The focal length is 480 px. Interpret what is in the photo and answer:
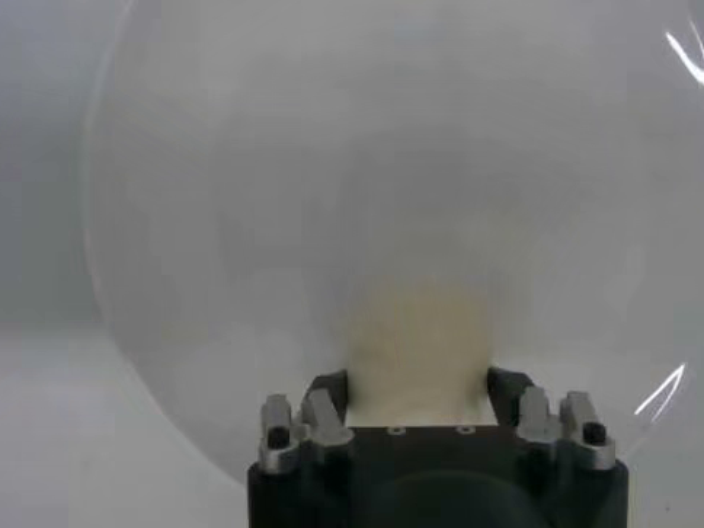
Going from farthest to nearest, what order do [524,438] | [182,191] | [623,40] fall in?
1. [623,40]
2. [182,191]
3. [524,438]

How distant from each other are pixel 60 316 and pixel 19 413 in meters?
0.046

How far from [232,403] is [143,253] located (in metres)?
0.078

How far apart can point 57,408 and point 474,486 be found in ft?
0.617

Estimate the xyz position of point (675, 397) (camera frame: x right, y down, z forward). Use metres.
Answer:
(0.194, 0.080, 0.267)

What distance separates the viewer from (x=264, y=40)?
0.216 metres

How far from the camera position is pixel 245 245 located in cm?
22.3

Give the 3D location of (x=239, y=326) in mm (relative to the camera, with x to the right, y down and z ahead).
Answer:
(-51, 29, 227)

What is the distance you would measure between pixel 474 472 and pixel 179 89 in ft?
0.611

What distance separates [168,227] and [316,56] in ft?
0.333

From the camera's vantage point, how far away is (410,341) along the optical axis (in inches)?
9.15

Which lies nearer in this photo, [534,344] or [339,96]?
[339,96]

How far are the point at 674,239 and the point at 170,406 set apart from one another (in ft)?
0.918

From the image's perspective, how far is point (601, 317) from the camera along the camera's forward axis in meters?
0.255

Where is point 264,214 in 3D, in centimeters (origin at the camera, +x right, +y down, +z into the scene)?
(-3.9, -2.3, 22.4)

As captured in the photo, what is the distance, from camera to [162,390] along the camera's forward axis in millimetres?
220

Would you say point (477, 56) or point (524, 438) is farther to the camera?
point (477, 56)

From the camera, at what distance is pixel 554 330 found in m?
0.251

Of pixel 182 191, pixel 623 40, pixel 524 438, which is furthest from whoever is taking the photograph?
pixel 623 40

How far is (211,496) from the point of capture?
0.233 m

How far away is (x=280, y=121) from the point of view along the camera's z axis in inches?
8.75

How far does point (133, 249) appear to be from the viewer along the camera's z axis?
209 millimetres

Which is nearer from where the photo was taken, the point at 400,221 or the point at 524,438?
the point at 524,438
